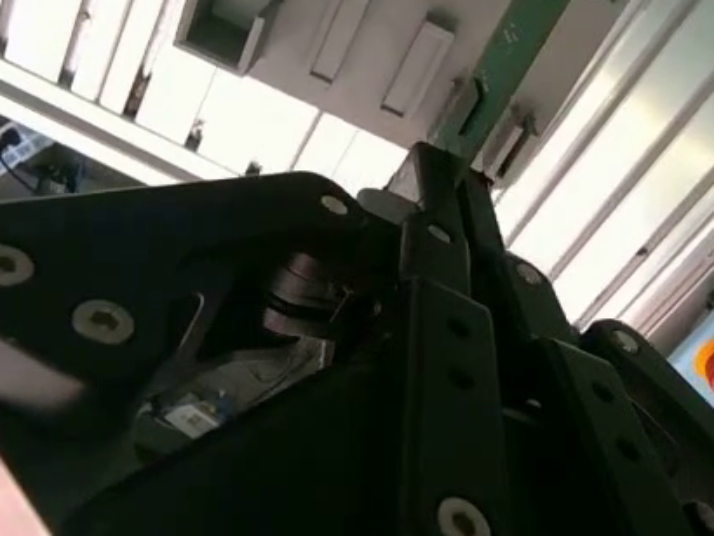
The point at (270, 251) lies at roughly 105 millimetres from the camera.
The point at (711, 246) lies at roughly 419 millimetres from the camera.
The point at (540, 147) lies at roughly 396 millimetres from the camera.
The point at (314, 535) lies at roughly 67 millimetres from the camera.
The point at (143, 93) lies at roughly 407 millimetres from the camera.
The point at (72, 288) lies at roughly 77 millimetres from the camera.
